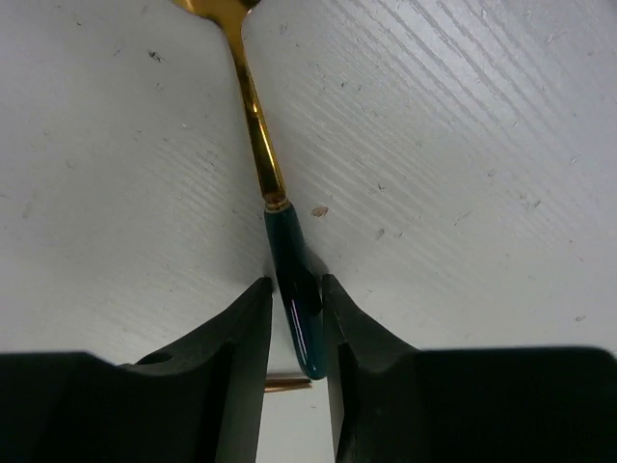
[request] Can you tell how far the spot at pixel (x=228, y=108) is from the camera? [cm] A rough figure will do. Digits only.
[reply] 12
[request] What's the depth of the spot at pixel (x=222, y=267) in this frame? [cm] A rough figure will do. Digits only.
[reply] 15
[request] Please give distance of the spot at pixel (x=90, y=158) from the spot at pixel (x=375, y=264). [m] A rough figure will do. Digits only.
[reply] 0.11
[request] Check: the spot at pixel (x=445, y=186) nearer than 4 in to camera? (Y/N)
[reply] N.
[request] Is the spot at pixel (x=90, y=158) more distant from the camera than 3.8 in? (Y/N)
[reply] Y.
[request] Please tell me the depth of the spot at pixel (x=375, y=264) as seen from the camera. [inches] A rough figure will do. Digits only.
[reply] 6
